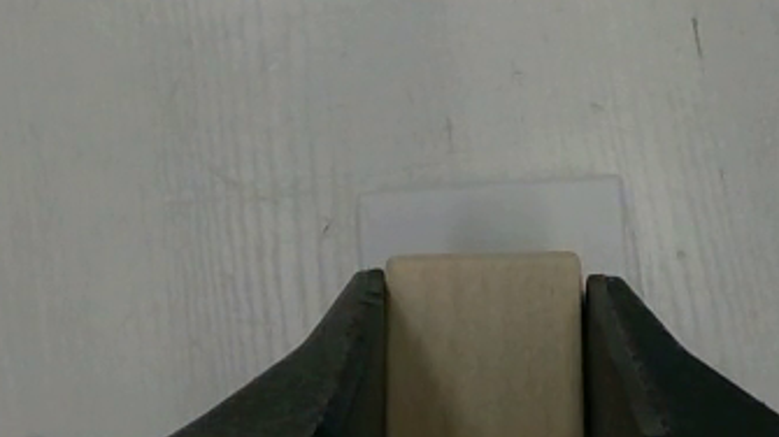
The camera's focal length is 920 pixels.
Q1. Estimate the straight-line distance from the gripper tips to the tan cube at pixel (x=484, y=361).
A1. approx. 1.8 cm

